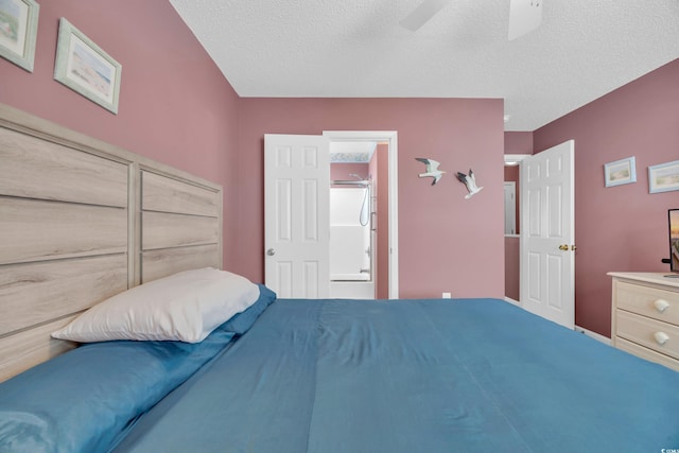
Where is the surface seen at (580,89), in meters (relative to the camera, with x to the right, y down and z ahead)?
(2.34, -1.33, 2.47)

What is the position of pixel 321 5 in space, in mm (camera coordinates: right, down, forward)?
(-105, -1329, 1532)

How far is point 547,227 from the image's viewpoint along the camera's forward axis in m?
3.01

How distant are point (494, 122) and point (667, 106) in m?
1.23

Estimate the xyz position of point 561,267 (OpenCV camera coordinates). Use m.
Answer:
(2.45, 0.46, 2.80)

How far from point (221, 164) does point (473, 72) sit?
234cm

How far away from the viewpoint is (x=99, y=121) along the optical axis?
1.08 meters

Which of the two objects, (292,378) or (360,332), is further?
(360,332)

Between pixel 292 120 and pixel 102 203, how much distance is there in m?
1.98

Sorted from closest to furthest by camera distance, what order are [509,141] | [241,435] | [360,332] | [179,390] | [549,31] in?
[241,435] → [179,390] → [360,332] → [549,31] → [509,141]

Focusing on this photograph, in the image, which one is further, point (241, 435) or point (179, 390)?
point (179, 390)

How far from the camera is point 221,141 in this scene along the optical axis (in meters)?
2.23

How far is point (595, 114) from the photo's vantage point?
268 cm

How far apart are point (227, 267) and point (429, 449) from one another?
7.29 ft

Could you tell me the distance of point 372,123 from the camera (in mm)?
2646

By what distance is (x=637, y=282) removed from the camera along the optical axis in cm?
186

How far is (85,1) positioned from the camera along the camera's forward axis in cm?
102

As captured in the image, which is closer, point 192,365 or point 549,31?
point 192,365

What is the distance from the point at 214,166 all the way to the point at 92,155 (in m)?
1.17

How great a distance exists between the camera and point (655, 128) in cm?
220

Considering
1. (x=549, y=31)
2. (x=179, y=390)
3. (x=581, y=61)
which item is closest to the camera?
(x=179, y=390)

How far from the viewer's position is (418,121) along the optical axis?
2.66 m

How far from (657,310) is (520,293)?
1745 millimetres
